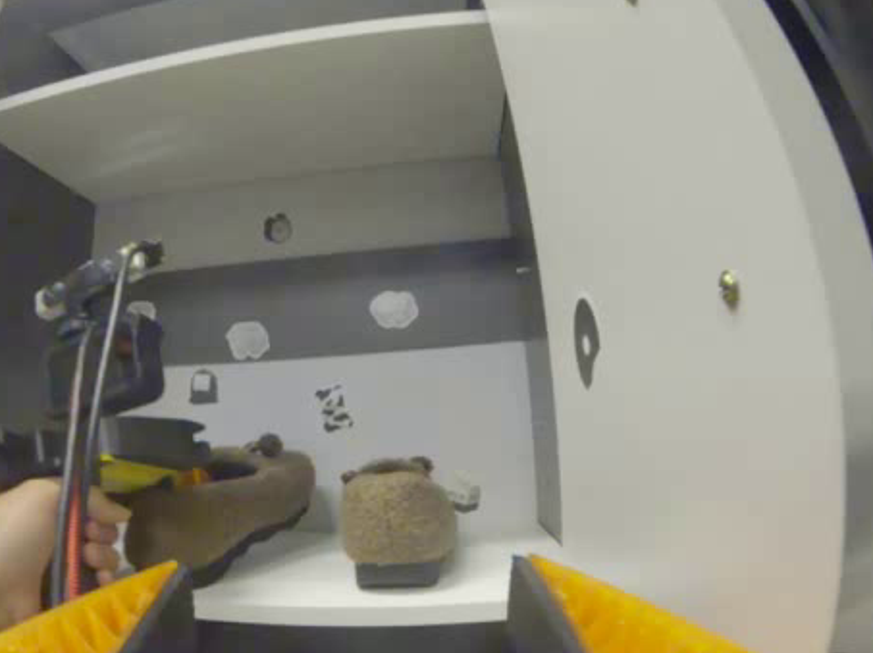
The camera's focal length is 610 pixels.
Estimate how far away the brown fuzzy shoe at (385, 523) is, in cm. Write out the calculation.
True size ≈ 7.3 cm
Edges: (342, 526), (456, 519)
Size in pixels = √((456 − 342)² + (526 − 519)²) = 114 px
Depth = focal length × true size / size in pixels = 610 × 7.3 / 114 = 39.1 cm
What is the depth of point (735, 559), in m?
0.111
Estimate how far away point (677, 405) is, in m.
0.153
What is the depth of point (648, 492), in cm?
17.6
